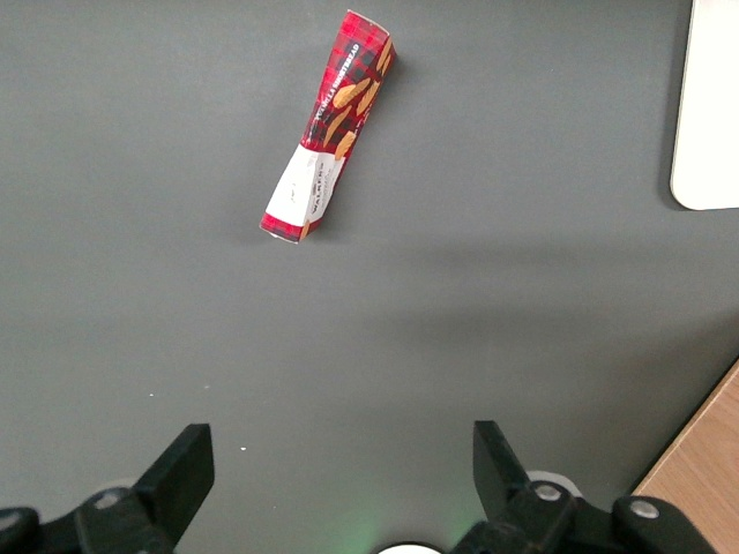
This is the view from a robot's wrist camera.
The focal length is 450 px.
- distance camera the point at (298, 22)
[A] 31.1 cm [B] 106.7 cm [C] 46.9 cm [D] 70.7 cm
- [C] 46.9 cm
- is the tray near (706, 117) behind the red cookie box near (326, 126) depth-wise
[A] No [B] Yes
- [B] Yes
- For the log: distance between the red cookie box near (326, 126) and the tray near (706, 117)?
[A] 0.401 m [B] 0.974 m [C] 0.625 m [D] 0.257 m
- [A] 0.401 m
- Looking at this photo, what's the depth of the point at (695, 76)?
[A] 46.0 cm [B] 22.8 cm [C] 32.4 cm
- [A] 46.0 cm
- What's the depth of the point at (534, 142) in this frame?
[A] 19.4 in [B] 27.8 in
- [A] 19.4 in
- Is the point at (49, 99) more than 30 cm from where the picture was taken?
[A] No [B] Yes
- [B] Yes
